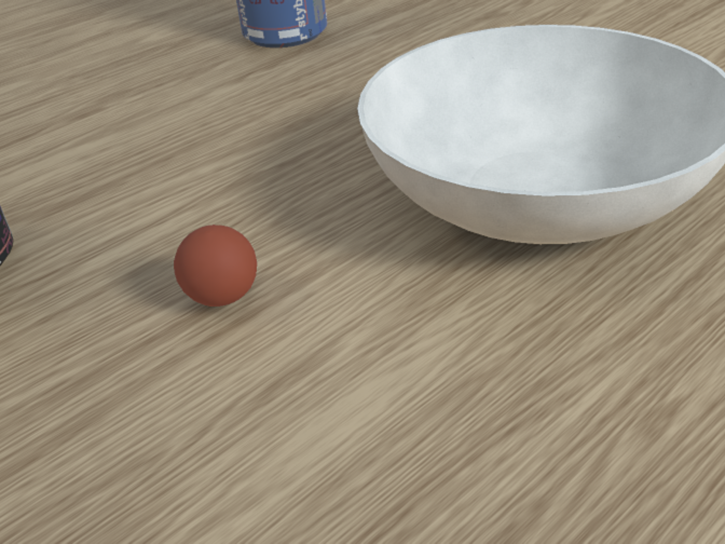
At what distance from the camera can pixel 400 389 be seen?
352mm

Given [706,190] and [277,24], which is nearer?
[706,190]

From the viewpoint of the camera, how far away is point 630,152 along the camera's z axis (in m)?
0.474

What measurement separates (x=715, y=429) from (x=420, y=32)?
0.446 metres

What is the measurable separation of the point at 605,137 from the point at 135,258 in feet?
0.927

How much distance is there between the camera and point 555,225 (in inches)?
14.49

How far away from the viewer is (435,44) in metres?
0.497

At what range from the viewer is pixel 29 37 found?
0.736m

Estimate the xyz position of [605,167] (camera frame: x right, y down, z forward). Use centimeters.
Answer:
(14.2, -6.1, 47.3)

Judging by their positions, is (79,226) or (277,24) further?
(277,24)

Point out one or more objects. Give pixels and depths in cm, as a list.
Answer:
- ball (215, 266): 38.2 cm
- bowl (550, 130): 50.5 cm

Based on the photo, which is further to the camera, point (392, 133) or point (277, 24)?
point (277, 24)

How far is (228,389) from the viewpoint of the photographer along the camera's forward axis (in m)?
0.361

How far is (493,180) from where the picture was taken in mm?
472

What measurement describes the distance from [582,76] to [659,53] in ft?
0.162

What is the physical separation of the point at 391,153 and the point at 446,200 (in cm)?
3.7

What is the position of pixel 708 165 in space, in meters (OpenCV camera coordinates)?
(0.156, -0.048, 0.366)

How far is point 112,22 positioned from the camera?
75.0 centimetres
